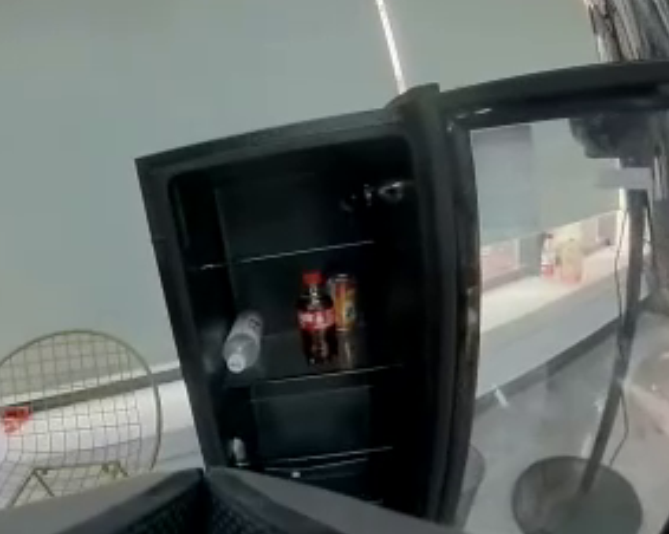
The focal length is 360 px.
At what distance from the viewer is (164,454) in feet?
2.782

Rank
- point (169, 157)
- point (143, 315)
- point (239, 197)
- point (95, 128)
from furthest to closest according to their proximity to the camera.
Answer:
1. point (143, 315)
2. point (95, 128)
3. point (239, 197)
4. point (169, 157)

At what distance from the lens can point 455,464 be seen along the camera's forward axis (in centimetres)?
53.5

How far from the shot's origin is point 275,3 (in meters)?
1.026

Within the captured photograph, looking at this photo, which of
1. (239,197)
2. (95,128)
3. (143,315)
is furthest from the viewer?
(143,315)

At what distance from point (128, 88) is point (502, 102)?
954 mm

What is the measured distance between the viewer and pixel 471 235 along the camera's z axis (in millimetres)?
431

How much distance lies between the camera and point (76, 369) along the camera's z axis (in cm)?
90.4

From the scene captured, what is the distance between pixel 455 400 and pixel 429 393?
0.043 m

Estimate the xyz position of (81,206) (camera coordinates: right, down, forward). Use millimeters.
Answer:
(-706, -191, 845)

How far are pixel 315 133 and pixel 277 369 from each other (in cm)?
39.7

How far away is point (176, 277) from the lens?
0.437 m

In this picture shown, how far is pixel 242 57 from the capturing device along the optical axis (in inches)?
39.53

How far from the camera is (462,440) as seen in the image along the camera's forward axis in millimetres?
523

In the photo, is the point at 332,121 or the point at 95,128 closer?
the point at 332,121

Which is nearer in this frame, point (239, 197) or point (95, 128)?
point (239, 197)

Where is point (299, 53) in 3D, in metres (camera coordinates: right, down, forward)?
(-0.075, -0.685, 1.085)

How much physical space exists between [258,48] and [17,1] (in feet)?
2.505

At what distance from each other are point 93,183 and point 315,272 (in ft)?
2.415

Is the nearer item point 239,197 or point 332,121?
point 332,121

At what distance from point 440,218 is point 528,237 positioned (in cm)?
10.3

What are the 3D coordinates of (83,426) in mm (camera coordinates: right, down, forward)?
(-733, 499, 839)

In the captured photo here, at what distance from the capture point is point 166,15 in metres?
0.876
